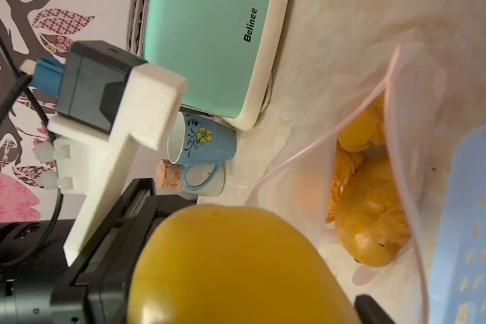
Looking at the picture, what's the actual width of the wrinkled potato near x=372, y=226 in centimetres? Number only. 5
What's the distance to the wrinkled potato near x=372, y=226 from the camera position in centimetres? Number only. 22
